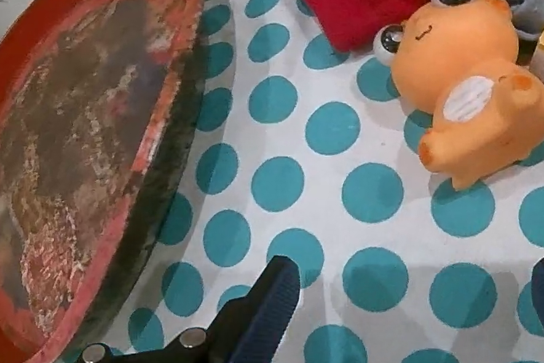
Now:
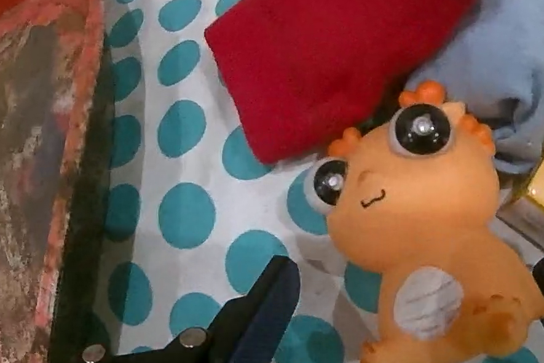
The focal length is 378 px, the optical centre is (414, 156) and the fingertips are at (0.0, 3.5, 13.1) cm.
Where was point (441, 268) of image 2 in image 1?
[477, 74]
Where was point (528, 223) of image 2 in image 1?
out of view
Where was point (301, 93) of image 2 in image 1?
out of view
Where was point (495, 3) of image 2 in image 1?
out of view
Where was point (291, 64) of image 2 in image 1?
out of view
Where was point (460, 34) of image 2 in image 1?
out of view
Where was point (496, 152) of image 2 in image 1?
[513, 18]
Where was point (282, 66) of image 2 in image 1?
out of view
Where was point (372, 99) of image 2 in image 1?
out of view
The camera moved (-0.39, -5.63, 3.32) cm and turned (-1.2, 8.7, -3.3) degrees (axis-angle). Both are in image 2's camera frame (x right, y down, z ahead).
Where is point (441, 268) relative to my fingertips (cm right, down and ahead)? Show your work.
Match in image 1: (477, 74)
Lens distortion: small
With the camera's turn undone = (477, 74) rotated by (1.2, -8.7, 3.3) degrees = (424, 69)
Disparity in y = 69 - 268 = -199 px
Pixels from centre = 69 - 156 = -87 px
Depth = (focal length * move down - pixels from centre * move ahead) / disparity = (378 * (-5.63) - (-87) * 3.32) / (-199) = (-2128.14 - (-288.84)) / (-199) = -1839.3 / (-199) = 9.2 cm
Right of the camera = (x - centre x) * depth / focal length = (441 - 414) * 9.2 / 378 = 0.7 cm
Down from the camera = (y - centre y) * depth / focal length = (268 - 156) * 9.2 / 378 = 2.7 cm
Offset = (right, down, depth) - fingertips = (0.7, 2.7, 9.2) - (0.0, 3.5, 13.1) = (0.7, -0.8, -3.9) cm
Between the fingers? maybe
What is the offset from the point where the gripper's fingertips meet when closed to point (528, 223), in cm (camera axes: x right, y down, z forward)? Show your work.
Match in image 1: out of view, so can't triangulate
Estimated depth: about 12.1 cm
Right of the camera: about 3.8 cm
Down from the camera: about 2.2 cm
Offset = (right, down, depth) - fingertips = (3.8, 2.2, 12.1) - (0.0, 3.5, 13.1) = (3.8, -1.3, -1.0) cm
Between the fingers? maybe
